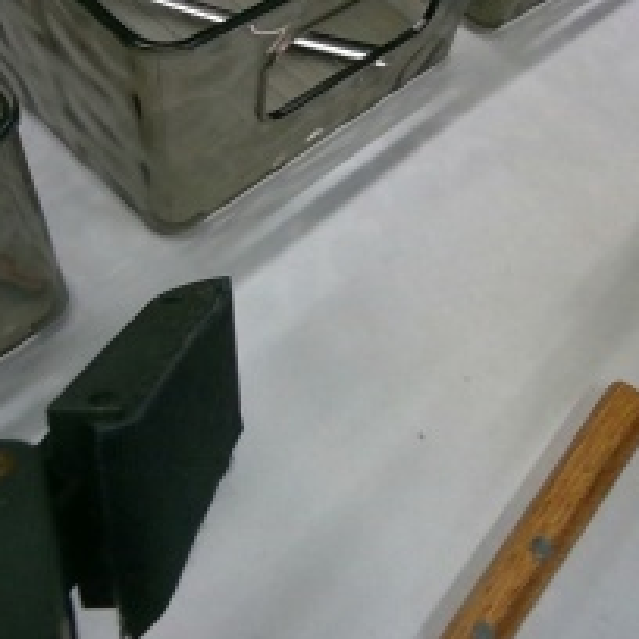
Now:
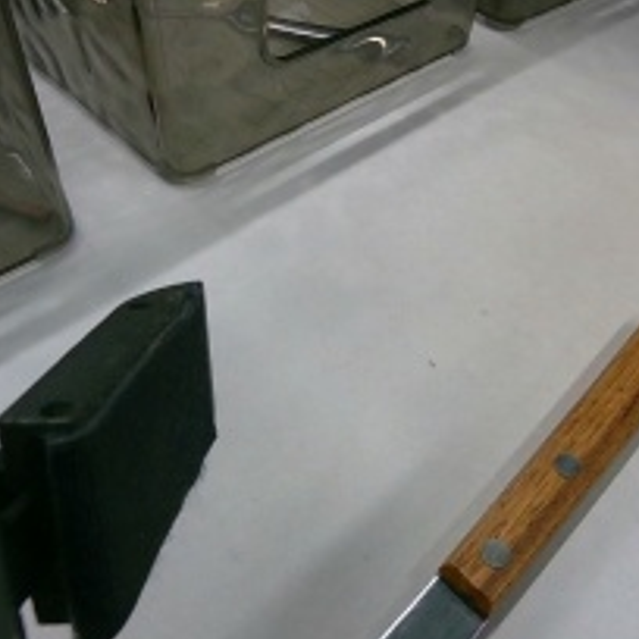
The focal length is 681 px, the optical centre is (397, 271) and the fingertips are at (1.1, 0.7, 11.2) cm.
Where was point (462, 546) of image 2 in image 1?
[453, 631]
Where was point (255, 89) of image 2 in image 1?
[247, 145]
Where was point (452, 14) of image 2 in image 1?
[439, 30]
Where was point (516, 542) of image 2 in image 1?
[499, 624]
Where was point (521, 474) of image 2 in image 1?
[501, 556]
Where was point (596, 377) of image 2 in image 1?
[564, 452]
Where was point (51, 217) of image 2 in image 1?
[46, 287]
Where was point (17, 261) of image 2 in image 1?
[17, 340]
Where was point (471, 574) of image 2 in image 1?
out of view
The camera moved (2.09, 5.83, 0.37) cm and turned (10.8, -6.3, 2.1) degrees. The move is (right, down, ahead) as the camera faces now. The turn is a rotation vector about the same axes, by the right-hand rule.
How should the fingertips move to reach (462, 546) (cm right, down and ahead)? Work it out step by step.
In image 1: (453, 631)
Lens distortion: small
Corrected for the turn = (453, 631) rotated by (-10.8, 6.3, -2.1) degrees = (560, 820)
Disparity in y = 820 - 546 = 274 px
Pixels from centre = 820 - 271 = 549 px
Depth = (focal length × move down - pixels from centre × move ahead) / disparity = (681 × 5.83 - 549 × 0.37) / 274 = (3970.23 - 203.13) / 274 = 3767.1 / 274 = 13.7 cm
Right of the camera = (x - centre x) × depth / focal length = (462 - 397) × 13.7 / 681 = 1.3 cm
Down from the camera = (y - centre y) × depth / focal length = (546 - 271) × 13.7 / 681 = 5.5 cm
From the fingertips = (right, down, depth) - fingertips = (1.3, 5.5, 13.7) - (1.1, 0.7, 11.2) = (0.2, 4.8, 2.5) cm
Would the fingertips close on that exact spot? no
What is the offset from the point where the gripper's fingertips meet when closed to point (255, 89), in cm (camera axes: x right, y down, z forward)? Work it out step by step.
In image 1: (247, 145)
Lens distortion: small
Corrected for the turn = (247, 145) rotated by (-10.8, 6.3, -2.1) degrees = (324, 280)
Disparity in y = 280 - 89 = 191 px
Pixels from centre = 280 - 271 = 9 px
Depth = (focal length × move down - pixels from centre × move ahead) / disparity = (681 × 5.83 - 9 × 0.37) / 191 = (3970.23 - 3.33) / 191 = 3966.9 / 191 = 20.8 cm
Right of the camera = (x - centre x) × depth / focal length = (255 - 397) × 20.8 / 681 = -4.3 cm
Down from the camera = (y - centre y) × depth / focal length = (89 - 271) × 20.8 / 681 = -5.6 cm
From the fingertips = (right, down, depth) - fingertips = (-4.3, -5.6, 20.8) - (1.1, 0.7, 11.2) = (-5.4, -6.3, 9.6) cm
Would the fingertips close on that exact spot? no
